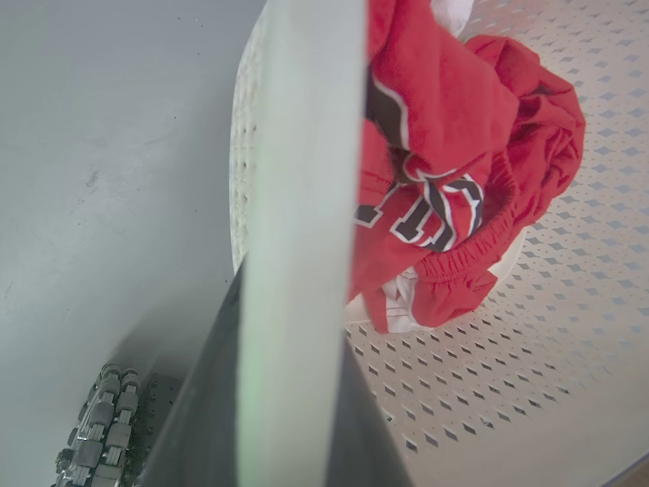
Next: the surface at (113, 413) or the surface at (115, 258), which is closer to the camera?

surface at (113, 413)

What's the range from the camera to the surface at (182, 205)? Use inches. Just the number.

14.7

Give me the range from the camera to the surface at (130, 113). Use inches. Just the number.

13.1

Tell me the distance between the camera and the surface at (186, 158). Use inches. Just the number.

14.2

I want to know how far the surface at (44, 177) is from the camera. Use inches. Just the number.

12.5

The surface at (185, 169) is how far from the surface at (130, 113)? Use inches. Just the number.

3.2

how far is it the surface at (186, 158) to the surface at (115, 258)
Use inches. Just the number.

5.7

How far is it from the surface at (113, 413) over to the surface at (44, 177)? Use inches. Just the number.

10.0

